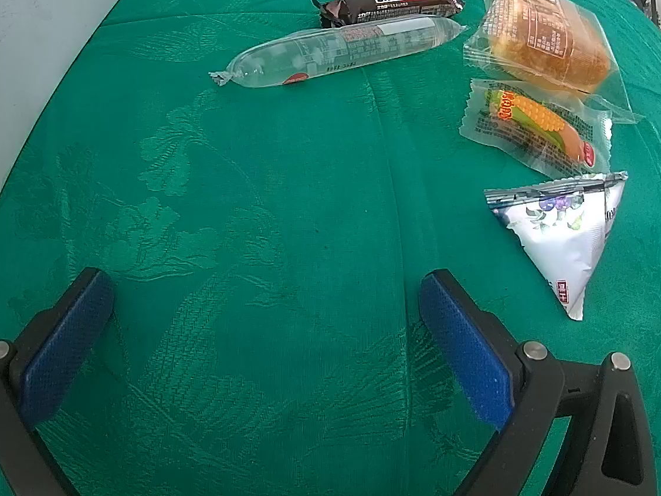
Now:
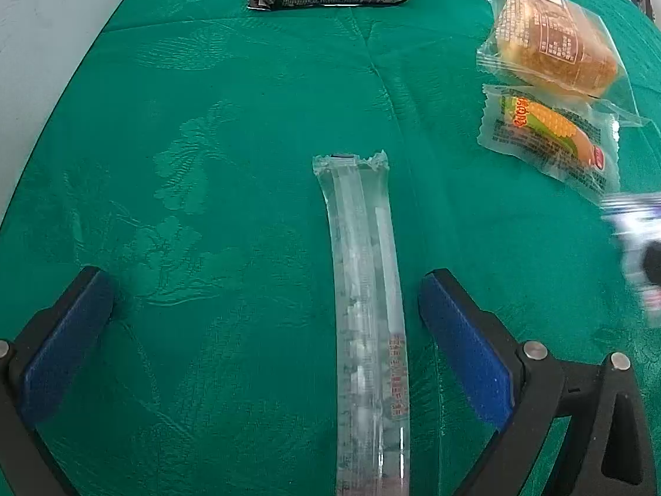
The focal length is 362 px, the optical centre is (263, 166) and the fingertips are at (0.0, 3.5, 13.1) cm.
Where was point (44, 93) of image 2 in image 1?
[42, 81]
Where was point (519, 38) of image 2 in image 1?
[507, 33]
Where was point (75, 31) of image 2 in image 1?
[74, 24]
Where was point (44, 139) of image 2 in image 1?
[40, 125]
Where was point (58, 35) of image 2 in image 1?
[57, 27]
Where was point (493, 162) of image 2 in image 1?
[476, 154]
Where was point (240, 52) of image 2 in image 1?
[229, 45]
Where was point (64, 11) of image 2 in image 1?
[64, 5]
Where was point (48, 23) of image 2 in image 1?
[47, 16]
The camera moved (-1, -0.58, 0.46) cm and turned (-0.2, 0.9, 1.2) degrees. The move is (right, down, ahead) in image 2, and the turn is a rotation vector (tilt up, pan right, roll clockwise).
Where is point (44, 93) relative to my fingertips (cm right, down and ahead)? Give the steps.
Match in image 1: (42, 81)
Lens distortion: too large to triangulate
Estimated depth ≈ 14.6 cm
Right of the camera ≈ -10.4 cm
Down from the camera ≈ -3.5 cm
From the fingertips = (right, down, depth) - fingertips = (-10.4, -3.5, 14.6) - (0.0, 3.5, 13.1) = (-10.4, -7.0, 1.5) cm
Between the fingers? no
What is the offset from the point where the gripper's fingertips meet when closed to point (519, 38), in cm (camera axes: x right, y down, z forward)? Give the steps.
Match in image 1: (507, 33)
Lens distortion: too large to triangulate
Estimated depth ≈ 14.4 cm
Right of the camera ≈ 13.2 cm
Down from the camera ≈ -6.6 cm
From the fingertips = (right, down, depth) - fingertips = (13.2, -6.6, 14.4) - (0.0, 3.5, 13.1) = (13.2, -10.1, 1.3) cm
Between the fingers? no
